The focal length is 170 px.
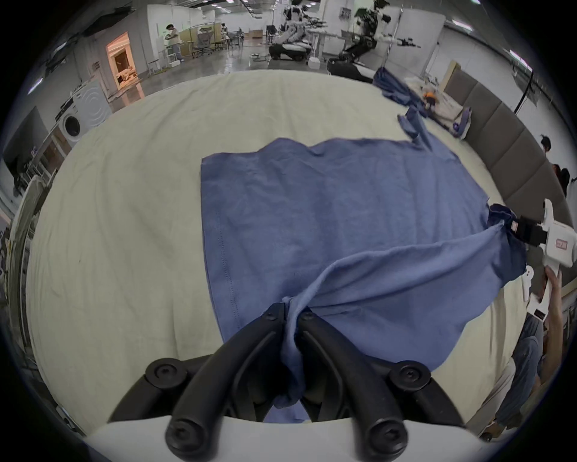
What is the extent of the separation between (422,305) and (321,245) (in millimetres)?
139

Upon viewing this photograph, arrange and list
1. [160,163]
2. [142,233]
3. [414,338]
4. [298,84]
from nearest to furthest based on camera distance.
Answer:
[414,338] < [142,233] < [160,163] < [298,84]

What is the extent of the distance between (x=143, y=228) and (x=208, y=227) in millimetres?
92

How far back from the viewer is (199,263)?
0.15 meters

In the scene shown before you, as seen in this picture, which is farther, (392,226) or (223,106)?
(223,106)

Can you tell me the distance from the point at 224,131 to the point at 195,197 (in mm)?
137

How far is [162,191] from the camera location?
18.1 centimetres

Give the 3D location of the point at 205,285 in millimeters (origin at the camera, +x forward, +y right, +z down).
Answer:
(141, -77, 49)

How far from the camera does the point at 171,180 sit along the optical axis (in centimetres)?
18.9

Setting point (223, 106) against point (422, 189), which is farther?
point (223, 106)

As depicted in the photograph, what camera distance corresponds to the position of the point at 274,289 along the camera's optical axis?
0.14m

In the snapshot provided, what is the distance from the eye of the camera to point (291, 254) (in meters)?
0.16

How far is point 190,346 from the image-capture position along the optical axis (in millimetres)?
115

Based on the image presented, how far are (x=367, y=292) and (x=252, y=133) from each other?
10.53 inches

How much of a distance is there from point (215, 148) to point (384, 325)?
308mm

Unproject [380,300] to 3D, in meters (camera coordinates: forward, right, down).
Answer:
(0.145, 0.091, 0.067)

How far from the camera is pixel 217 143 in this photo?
8.81 inches

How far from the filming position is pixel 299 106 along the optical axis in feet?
0.97

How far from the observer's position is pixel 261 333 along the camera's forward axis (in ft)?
0.24

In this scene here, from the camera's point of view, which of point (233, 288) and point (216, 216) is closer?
point (233, 288)

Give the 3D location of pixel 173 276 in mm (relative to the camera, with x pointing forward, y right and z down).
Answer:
(140, -114, 44)

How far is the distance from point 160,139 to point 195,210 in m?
0.21

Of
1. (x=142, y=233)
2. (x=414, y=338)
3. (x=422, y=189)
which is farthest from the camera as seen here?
(x=422, y=189)
